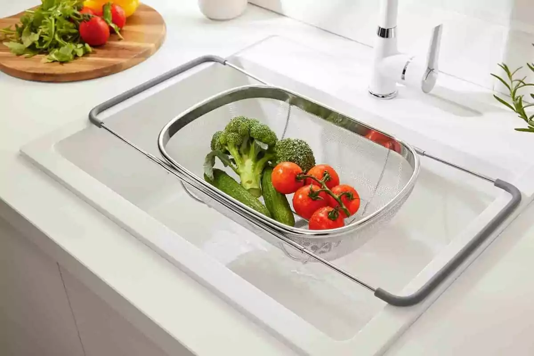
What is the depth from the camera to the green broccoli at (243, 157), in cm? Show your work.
Opposite edges: (267, 125), (244, 188)
True size across the line of sight ~ 10.5 cm
Apparent size = sqrt((267 - 244)**2 + (188 - 125)**2) = 67 px
Focal length ~ 600 px
Depth = focal length * true size / apparent size = 600 * 10.5 / 67 = 94.0 cm
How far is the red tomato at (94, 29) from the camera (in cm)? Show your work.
Opposite edges: (79, 31), (109, 31)
True size across the line of sight ~ 5.9 cm
Apparent size = 109 - 79 = 30 px
Depth = focal length * true size / apparent size = 600 * 5.9 / 30 = 118.0 cm
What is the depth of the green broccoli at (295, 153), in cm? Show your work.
Opposite edges: (276, 156), (314, 156)
True size across the line of sight ~ 5.8 cm
Apparent size = 314 - 276 = 38 px
Depth = focal length * true size / apparent size = 600 * 5.8 / 38 = 91.6 cm
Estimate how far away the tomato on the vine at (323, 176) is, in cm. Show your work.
Opposite edges: (305, 180), (339, 180)
True size across the line of sight ~ 4.9 cm
Apparent size = 339 - 305 = 34 px
Depth = focal length * true size / apparent size = 600 * 4.9 / 34 = 86.5 cm
